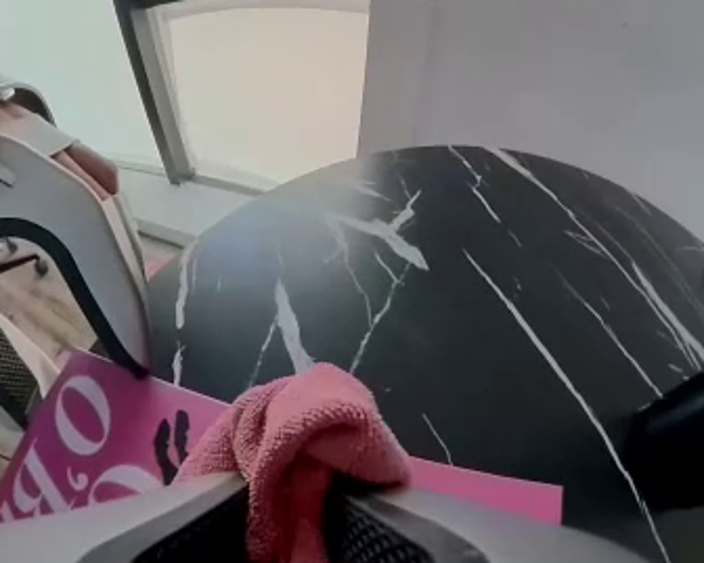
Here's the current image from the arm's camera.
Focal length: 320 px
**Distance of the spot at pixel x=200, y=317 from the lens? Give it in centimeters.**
17.7

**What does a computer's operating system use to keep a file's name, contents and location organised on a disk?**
A file system

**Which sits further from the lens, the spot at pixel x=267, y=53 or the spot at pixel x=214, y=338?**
spot at pixel x=267, y=53

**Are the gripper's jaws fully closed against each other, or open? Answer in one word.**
Open

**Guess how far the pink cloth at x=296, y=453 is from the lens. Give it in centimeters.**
8.2

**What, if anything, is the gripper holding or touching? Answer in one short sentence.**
It is holding a pink cloth between its jaws.

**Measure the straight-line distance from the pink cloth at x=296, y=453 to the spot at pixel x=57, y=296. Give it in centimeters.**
175.4

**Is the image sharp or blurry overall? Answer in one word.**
Blurry

